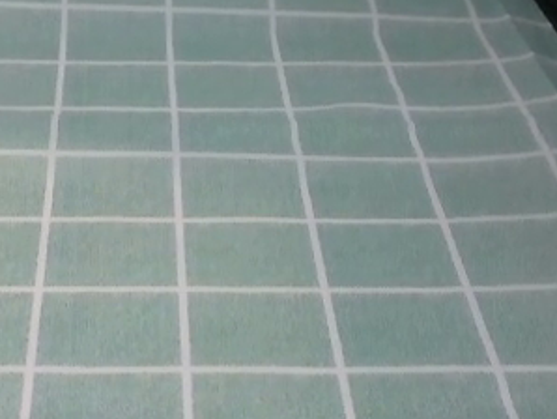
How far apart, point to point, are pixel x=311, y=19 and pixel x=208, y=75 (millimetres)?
73 mm

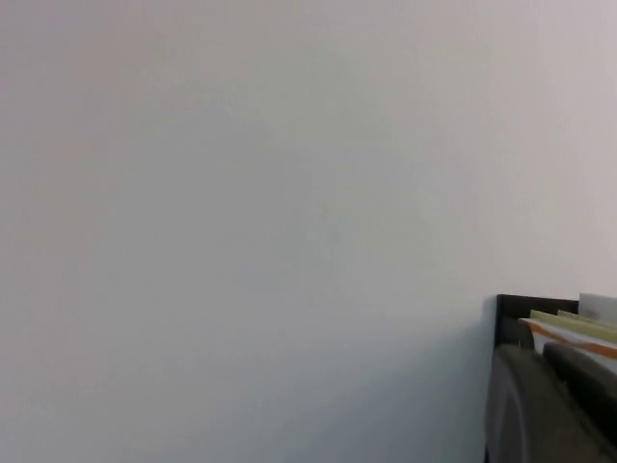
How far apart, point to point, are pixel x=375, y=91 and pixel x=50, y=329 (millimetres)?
381 mm

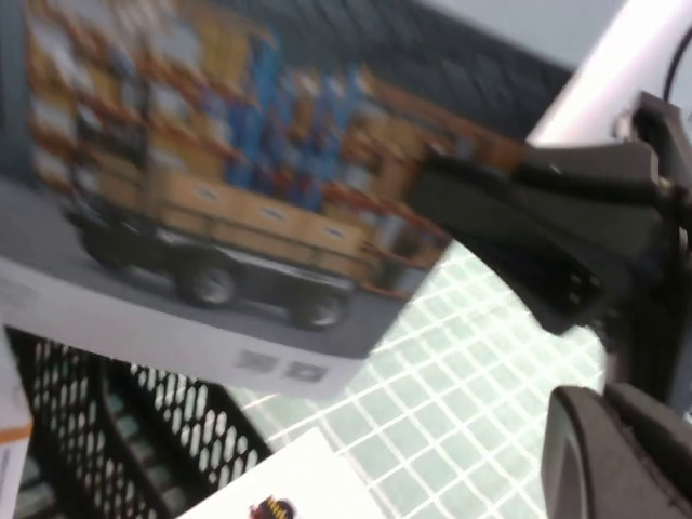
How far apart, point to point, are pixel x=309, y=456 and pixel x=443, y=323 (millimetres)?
383 mm

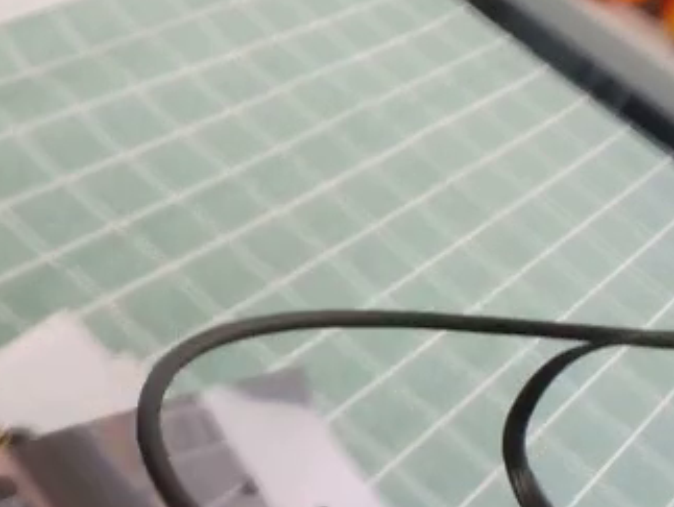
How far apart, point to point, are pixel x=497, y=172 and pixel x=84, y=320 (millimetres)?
330 mm

